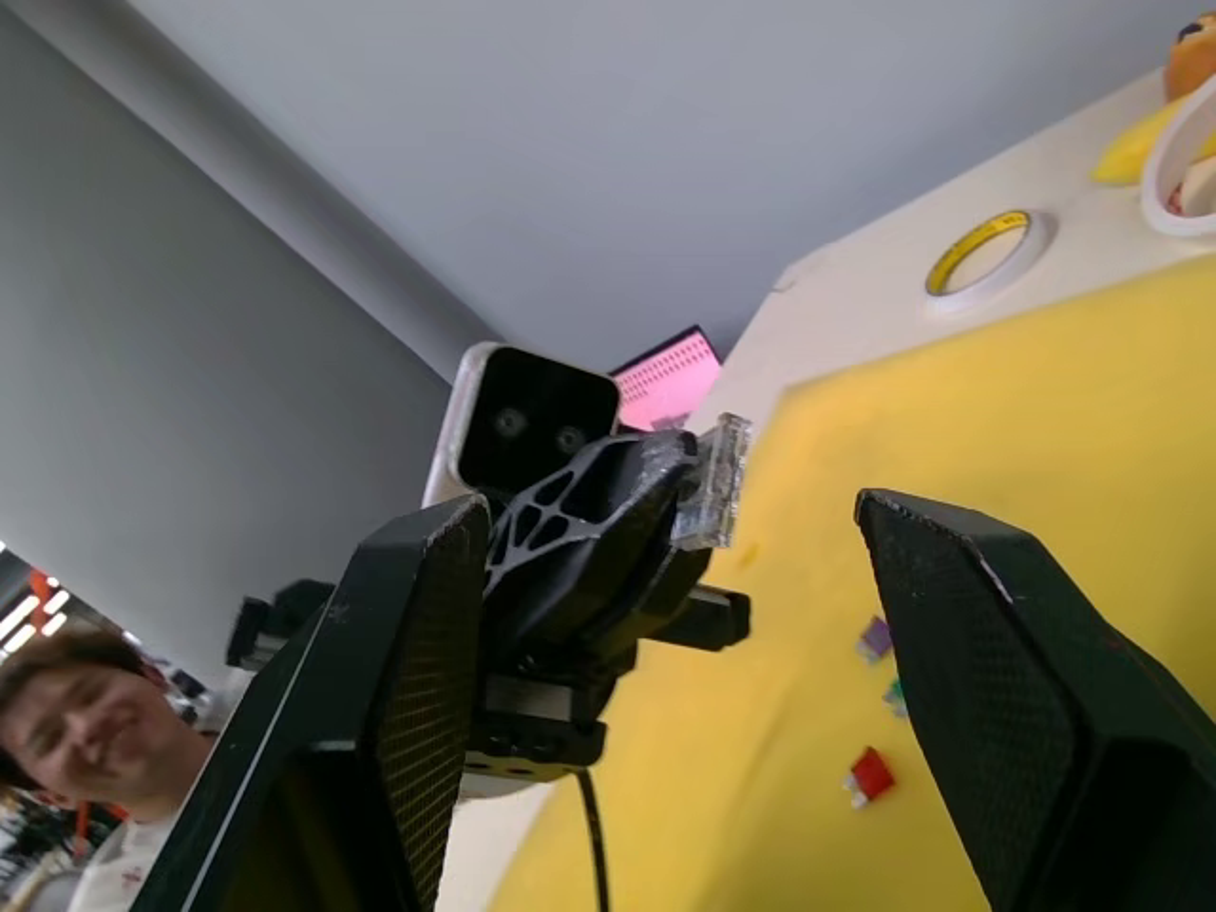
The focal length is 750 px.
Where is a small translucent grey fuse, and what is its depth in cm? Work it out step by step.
Pixel: (717, 485)
Edges: (698, 548), (732, 415)
Apparent size = √((732 - 698)² + (548 - 415)²) = 137 px
Real size ≈ 2.0 cm
Depth = focal length · real size / apparent size = 750 · 2.0 / 137 = 10.9 cm
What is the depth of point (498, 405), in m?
0.196
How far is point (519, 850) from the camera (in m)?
0.443
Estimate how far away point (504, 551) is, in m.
0.162
